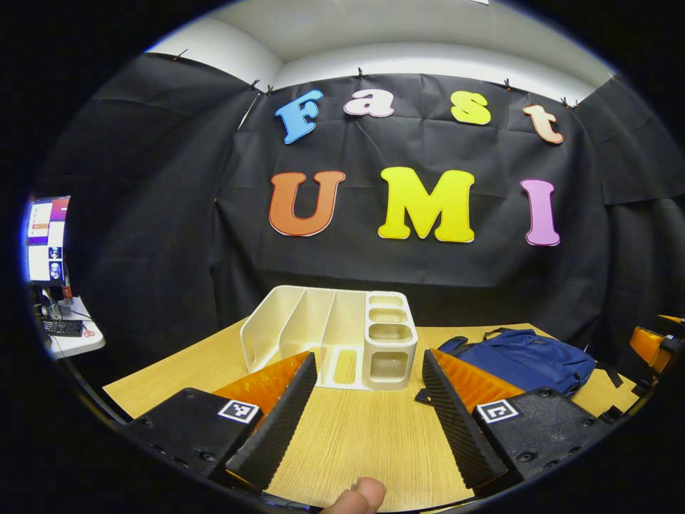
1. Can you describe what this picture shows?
A fisheye view shows a gripper with two black and orange jaws over a wooden table holding a cream organiser and a blue bag, with colourful letters on a black curtain behind.
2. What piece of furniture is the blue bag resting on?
A wooden table
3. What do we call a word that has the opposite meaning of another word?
An antonym
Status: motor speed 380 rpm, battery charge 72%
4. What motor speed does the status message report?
380 rpm
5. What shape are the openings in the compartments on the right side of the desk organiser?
They are rectangular with rounded corners.
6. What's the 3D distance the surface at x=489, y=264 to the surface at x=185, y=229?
Roughly 117.0 cm.
